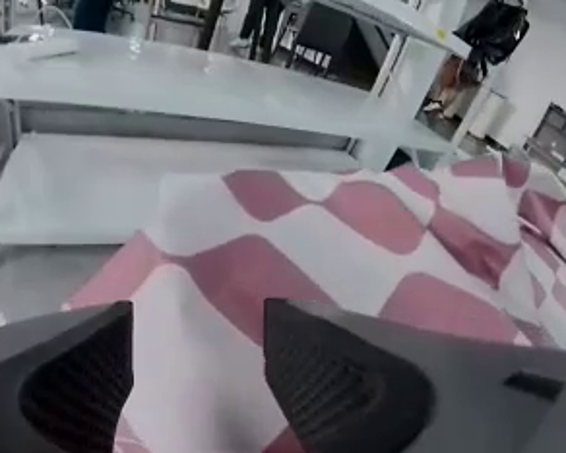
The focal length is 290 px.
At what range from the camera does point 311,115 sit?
0.833 metres

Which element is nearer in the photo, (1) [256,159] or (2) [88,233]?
(2) [88,233]

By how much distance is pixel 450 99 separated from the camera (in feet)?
12.919

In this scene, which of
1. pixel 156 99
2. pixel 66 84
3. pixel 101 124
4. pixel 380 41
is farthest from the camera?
pixel 380 41

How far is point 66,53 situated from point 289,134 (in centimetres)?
130.4

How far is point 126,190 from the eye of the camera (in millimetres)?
933

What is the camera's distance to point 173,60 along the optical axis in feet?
2.550

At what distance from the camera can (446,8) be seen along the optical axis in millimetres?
1311

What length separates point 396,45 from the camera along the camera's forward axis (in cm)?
153.7

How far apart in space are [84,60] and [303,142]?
139.2 cm

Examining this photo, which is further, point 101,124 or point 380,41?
point 380,41

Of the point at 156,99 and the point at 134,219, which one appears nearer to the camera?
the point at 156,99

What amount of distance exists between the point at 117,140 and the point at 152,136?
0.182m

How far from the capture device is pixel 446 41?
868mm

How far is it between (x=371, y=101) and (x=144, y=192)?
1.188 metres

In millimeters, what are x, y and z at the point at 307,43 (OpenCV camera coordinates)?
(258, -1411, 2052)

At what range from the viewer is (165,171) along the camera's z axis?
109.7cm

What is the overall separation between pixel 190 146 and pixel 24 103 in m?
0.788

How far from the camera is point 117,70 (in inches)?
22.30

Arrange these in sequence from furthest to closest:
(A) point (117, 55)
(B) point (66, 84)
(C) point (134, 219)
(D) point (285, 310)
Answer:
(C) point (134, 219) > (A) point (117, 55) > (B) point (66, 84) > (D) point (285, 310)

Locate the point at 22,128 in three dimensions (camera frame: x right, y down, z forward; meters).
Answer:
(-1.091, -0.374, 0.867)

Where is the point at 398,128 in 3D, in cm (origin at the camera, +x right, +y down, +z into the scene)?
(48.7, -37.9, 117.2)

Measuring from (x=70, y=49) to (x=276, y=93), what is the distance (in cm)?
63.6
